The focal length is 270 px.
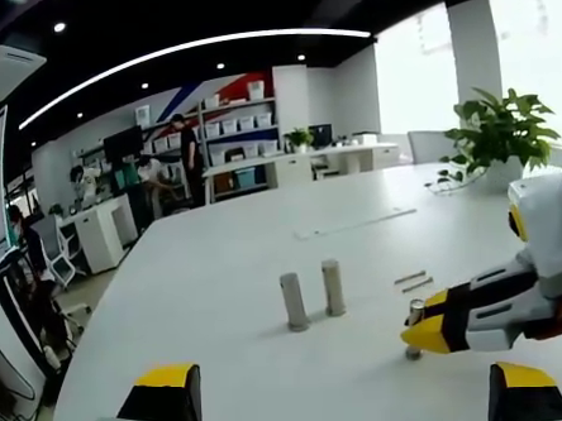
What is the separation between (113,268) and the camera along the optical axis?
9.658ft

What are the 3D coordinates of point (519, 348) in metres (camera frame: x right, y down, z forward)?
(0.225, 0.128, 0.153)

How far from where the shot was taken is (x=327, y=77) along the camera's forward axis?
5521mm

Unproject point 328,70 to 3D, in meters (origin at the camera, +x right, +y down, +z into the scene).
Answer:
(0.910, -3.262, 5.490)

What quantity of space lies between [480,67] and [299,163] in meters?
2.356

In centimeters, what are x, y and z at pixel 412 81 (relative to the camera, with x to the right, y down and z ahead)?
(181.1, -202.2, 333.1)

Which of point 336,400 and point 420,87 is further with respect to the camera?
point 420,87

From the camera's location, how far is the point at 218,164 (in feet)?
16.902

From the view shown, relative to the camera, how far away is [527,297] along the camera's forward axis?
10.8 cm

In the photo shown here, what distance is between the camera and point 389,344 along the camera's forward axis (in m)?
0.221

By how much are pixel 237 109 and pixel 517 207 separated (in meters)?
5.589

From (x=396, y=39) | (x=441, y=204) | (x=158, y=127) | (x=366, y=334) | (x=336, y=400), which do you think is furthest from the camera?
(x=158, y=127)

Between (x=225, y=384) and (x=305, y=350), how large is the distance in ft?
0.291

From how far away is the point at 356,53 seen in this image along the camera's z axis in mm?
4624

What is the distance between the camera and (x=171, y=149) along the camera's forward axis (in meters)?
5.075

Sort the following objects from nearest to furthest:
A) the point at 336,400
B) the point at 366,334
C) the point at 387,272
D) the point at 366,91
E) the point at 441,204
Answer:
the point at 336,400
the point at 366,334
the point at 387,272
the point at 441,204
the point at 366,91

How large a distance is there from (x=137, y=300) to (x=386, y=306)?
40.8 centimetres

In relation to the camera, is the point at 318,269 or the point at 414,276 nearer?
the point at 414,276

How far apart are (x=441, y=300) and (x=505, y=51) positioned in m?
3.075

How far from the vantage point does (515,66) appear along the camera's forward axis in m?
1.585

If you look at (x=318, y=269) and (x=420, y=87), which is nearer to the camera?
(x=318, y=269)

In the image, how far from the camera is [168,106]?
16.890 feet

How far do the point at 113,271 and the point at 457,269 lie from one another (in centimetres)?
362.1
